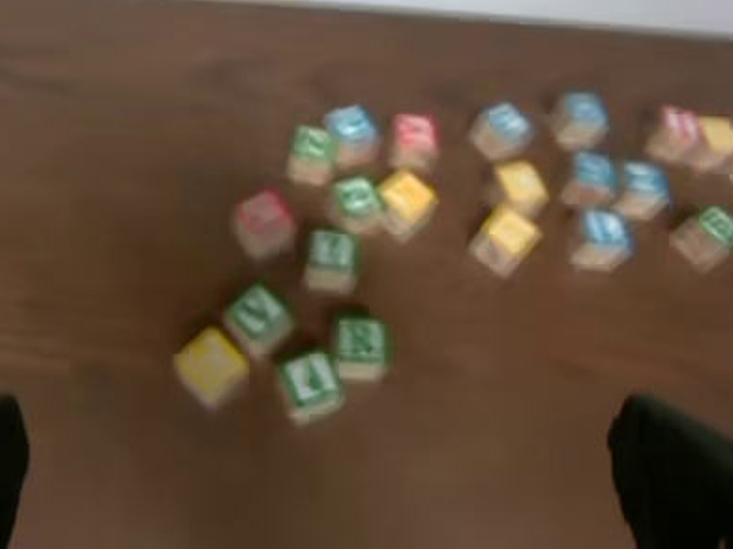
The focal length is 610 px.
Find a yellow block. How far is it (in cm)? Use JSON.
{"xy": [510, 231], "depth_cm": 42.5}
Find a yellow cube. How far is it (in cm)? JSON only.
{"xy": [407, 195], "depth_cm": 43.1}
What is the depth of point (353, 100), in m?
0.515
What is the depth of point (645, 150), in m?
0.523
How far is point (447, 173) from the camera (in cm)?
48.4
